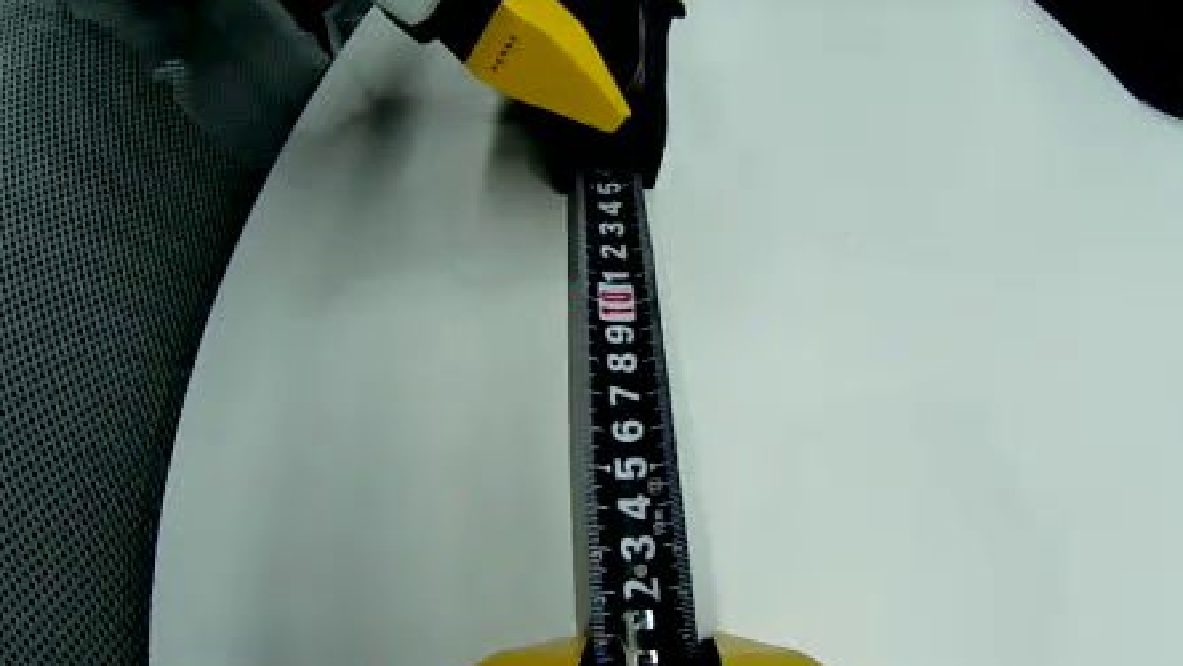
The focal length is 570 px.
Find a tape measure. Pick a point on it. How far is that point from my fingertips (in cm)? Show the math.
Where the fingertips would meet: pixel (648, 633), depth ≈ 12.5 cm
Tape measure: pixel (643, 627), depth ≈ 11.5 cm
Forward = object depth - fingertip depth = 11.5 - 12.5 = -1.0 cm
Right of the fingertips ≈ -0.2 cm
Down from the fingertips ≈ -0.7 cm
Total distance = √(forward² + right² + down²) = √((-1.0)² + (-0.2)² + (-0.7)²) = 1.2 cm
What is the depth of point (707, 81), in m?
0.230
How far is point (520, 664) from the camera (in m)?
0.090
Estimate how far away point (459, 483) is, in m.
0.146
